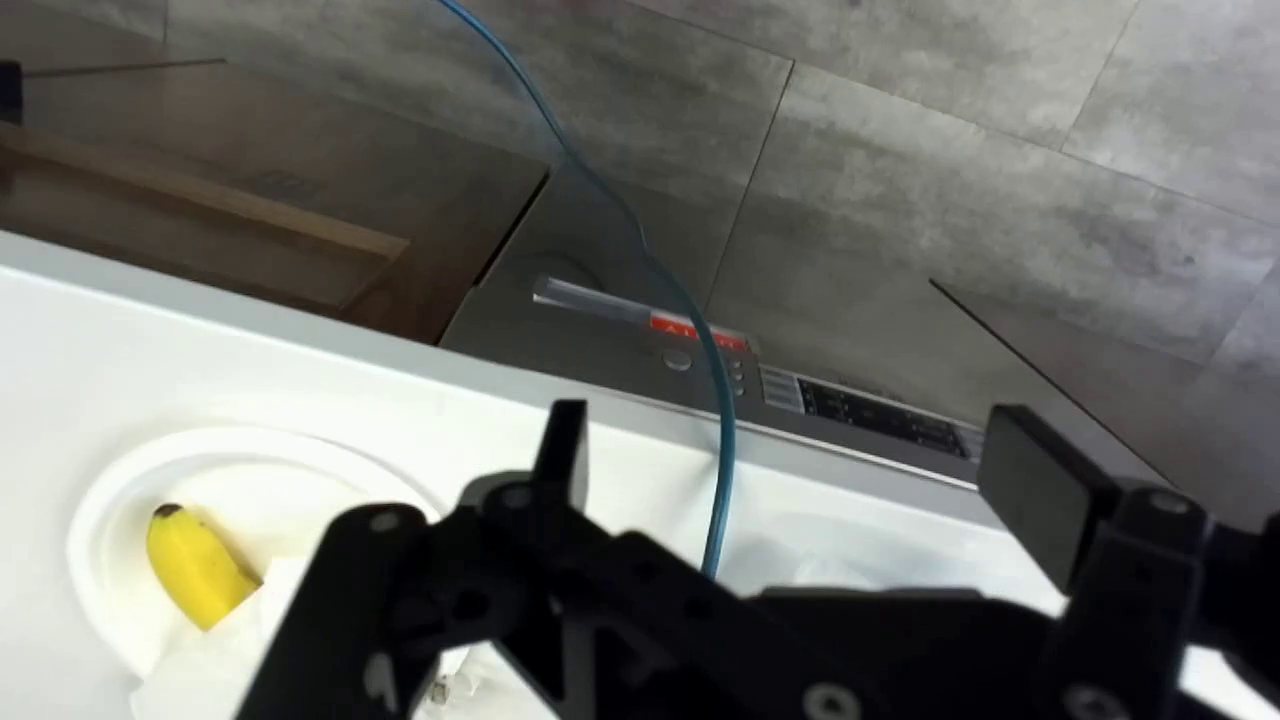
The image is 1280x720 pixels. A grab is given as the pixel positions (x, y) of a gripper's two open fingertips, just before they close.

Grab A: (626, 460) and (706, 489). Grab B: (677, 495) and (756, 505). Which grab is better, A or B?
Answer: B

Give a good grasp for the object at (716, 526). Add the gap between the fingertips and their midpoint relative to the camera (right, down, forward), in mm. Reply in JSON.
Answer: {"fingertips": [[691, 495], [743, 505]], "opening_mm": 30, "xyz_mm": [40, 76, 406]}

